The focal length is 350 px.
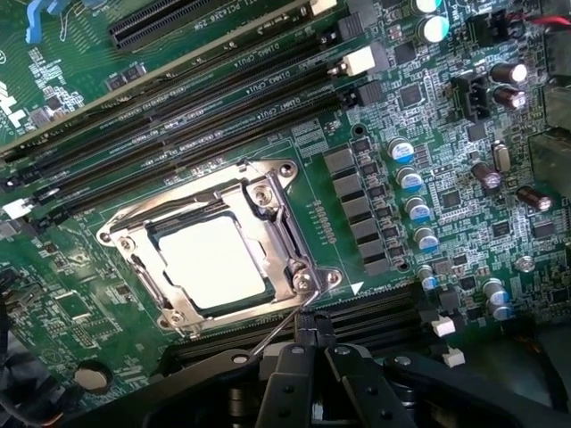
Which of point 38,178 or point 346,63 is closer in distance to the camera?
point 346,63

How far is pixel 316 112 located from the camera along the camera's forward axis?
5.06 inches

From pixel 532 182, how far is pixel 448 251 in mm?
42

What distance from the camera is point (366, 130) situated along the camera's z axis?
134 millimetres

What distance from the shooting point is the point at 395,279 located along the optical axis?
0.163 metres

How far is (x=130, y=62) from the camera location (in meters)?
0.132

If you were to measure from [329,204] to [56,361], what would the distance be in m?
0.194

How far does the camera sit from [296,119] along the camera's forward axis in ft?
0.426

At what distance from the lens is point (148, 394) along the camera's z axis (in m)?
0.083

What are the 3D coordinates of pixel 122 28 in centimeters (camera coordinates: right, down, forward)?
(-5.5, -6.4, 11.8)

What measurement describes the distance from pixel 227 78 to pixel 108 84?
1.89 inches

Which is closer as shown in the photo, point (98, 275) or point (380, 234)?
point (380, 234)

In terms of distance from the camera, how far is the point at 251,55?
0.411 ft

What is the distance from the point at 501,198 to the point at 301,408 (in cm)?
11.8

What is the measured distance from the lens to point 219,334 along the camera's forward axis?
0.188 metres

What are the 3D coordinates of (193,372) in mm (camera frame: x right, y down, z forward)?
(-25, 41, 93)

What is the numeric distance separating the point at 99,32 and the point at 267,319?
14.4 cm

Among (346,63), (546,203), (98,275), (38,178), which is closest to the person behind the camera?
(346,63)

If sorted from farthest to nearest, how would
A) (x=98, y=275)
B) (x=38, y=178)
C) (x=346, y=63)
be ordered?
1. (x=98, y=275)
2. (x=38, y=178)
3. (x=346, y=63)

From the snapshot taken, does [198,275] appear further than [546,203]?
Yes

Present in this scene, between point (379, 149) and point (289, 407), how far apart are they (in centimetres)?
9.9

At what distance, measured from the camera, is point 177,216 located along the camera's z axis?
0.153 meters

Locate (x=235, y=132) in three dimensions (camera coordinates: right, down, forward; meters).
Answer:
(-0.020, -0.034, 0.138)
